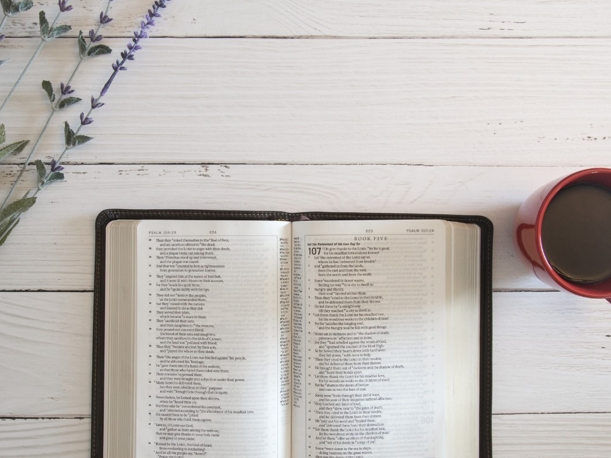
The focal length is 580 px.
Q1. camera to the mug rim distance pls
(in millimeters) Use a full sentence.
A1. The mug rim sits 388 millimeters from the camera.

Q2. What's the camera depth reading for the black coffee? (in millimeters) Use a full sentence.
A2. The camera depth at the black coffee is 406 millimeters.

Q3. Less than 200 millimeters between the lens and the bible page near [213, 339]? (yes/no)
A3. no

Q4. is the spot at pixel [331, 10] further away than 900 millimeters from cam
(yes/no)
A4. no

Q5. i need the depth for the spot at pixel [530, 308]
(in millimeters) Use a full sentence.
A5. From where the picture was taken, the spot at pixel [530, 308] is about 442 millimeters away.

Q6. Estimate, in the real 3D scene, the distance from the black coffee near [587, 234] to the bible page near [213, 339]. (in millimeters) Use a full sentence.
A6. The segment joining the black coffee near [587, 234] and the bible page near [213, 339] has a length of 276 millimeters.

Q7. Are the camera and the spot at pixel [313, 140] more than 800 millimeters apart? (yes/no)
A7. no

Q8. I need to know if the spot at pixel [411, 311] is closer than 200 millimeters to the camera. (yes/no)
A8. no

